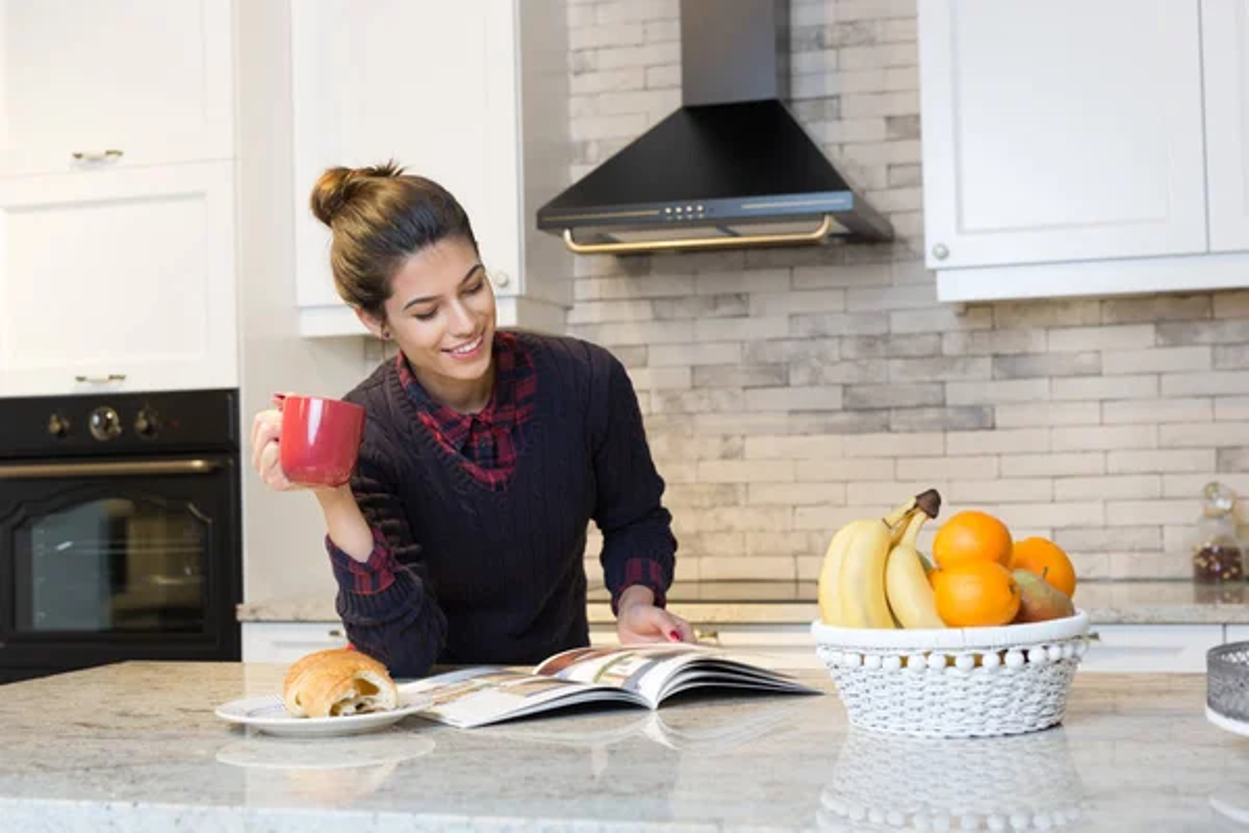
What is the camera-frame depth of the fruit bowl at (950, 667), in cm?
138.9
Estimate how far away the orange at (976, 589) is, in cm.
138.0
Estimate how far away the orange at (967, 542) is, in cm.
143.0
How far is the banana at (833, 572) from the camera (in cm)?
144.0
